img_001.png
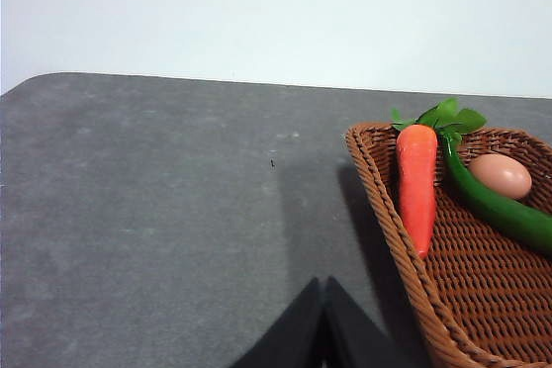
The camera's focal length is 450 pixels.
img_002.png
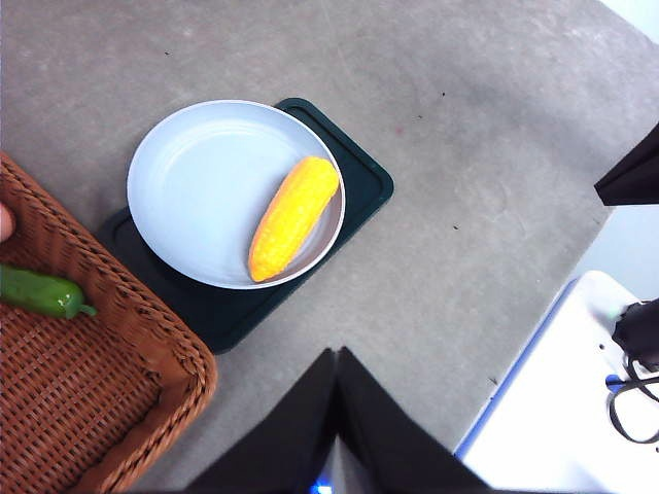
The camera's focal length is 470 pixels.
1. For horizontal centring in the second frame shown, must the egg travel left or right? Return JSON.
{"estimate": "right"}
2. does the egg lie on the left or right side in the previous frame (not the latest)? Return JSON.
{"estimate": "right"}
